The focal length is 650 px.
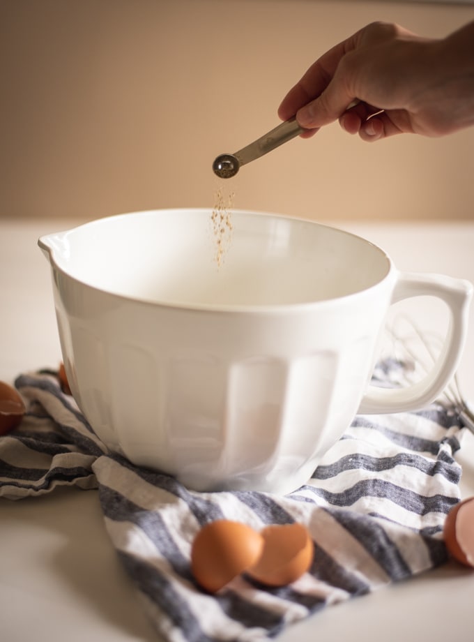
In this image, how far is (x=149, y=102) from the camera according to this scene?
56.9 inches

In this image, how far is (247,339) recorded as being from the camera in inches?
17.1

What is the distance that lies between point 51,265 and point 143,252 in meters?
0.18

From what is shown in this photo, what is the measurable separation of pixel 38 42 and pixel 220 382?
115 cm

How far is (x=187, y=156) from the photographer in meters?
1.51

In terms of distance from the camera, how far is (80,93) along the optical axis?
1.40m

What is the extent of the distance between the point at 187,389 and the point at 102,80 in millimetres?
1139

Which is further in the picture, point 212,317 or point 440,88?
point 440,88

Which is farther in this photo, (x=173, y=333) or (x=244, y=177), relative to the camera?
(x=244, y=177)

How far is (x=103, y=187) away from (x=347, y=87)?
0.96 m

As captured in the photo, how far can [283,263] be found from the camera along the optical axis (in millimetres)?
697

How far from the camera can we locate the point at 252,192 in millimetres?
1577

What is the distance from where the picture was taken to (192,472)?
0.51 meters

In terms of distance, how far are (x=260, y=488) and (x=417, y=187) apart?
1.33 meters

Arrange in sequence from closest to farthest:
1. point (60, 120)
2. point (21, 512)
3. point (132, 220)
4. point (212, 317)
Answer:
point (212, 317) < point (21, 512) < point (132, 220) < point (60, 120)

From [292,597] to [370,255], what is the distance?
0.99 feet

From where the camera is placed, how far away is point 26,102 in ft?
4.53

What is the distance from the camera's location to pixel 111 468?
54 cm

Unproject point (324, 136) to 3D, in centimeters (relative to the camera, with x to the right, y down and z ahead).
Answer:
(21, -44, 156)

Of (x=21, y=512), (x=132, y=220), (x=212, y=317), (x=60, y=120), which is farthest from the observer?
(x=60, y=120)

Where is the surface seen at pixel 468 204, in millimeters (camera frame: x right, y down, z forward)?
(625, -315, 1754)

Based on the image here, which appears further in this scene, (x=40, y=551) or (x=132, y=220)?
(x=132, y=220)

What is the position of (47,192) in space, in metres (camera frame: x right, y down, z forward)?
(-0.43, -0.29, 1.48)
